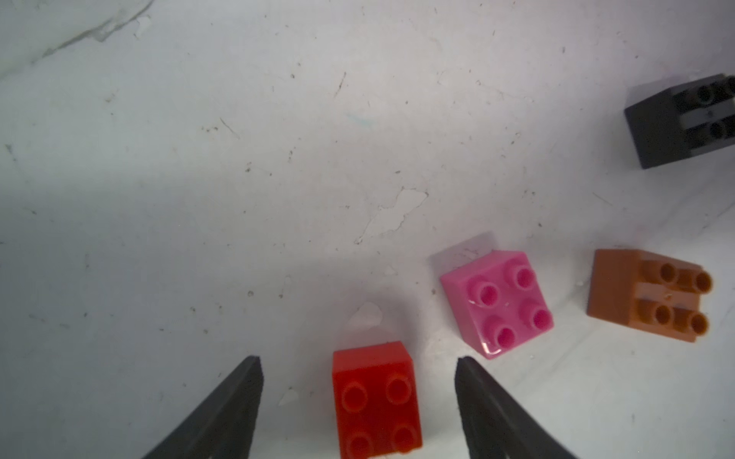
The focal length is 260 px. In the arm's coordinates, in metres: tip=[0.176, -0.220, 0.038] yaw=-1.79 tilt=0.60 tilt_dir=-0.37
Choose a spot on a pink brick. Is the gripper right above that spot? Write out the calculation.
Pink brick: pixel (494, 292)
Where the gripper would land: (361, 370)
Error right in the image ≈ 0.051 m
Error up in the image ≈ 0.027 m
Image right, in the arm's axes = (cos(yaw), sin(yaw)) = (cos(-1.79), sin(-1.79)) = (-0.217, -0.976)
Image up, in the arm's axes = (-sin(yaw), cos(yaw)) = (0.976, -0.217)
Move = error right × image right + error up × image up = 0.051 × (-0.217, -0.976) + 0.027 × (0.976, -0.217) = (0.015, -0.056) m
Target = tip + move = (0.176, -0.220) + (0.015, -0.056) = (0.191, -0.276) m
Length of the move = √(0.015² + (-0.056)²) = 0.058 m
Lined up (within 0.02 m)? 0.058 ≥ 0.02, so no
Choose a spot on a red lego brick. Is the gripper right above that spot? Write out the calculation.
Red lego brick: pixel (376, 402)
Where the gripper would land: (361, 370)
Error right in the image ≈ 0.006 m
Error up in the image ≈ -0.011 m
Image right, in the arm's axes = (cos(yaw), sin(yaw)) = (cos(-1.79), sin(-1.79)) = (-0.217, -0.976)
Image up, in the arm's axes = (-sin(yaw), cos(yaw)) = (0.976, -0.217)
Move = error right × image right + error up × image up = 0.006 × (-0.217, -0.976) + (-0.011) × (0.976, -0.217) = (-0.012, -0.003) m
Target = tip + move = (0.176, -0.220) + (-0.012, -0.003) = (0.164, -0.223) m
Length of the move = √((-0.012)² + (-0.003)²) = 0.012 m
Lined up (within 0.02 m)? 0.012 < 0.02, so yes
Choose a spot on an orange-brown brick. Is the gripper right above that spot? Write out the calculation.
Orange-brown brick: pixel (647, 287)
Where the gripper would land: (361, 370)
Error right in the image ≈ 0.119 m
Error up in the image ≈ 0.027 m
Image right, in the arm's axes = (cos(yaw), sin(yaw)) = (cos(-1.79), sin(-1.79)) = (-0.217, -0.976)
Image up, in the arm's axes = (-sin(yaw), cos(yaw)) = (0.976, -0.217)
Move = error right × image right + error up × image up = 0.119 × (-0.217, -0.976) + 0.027 × (0.976, -0.217) = (0.001, -0.122) m
Target = tip + move = (0.176, -0.220) + (0.001, -0.122) = (0.177, -0.342) m
Length of the move = √(0.001² + (-0.122)²) = 0.122 m
Lined up (within 0.02 m)? 0.122 ≥ 0.02, so no
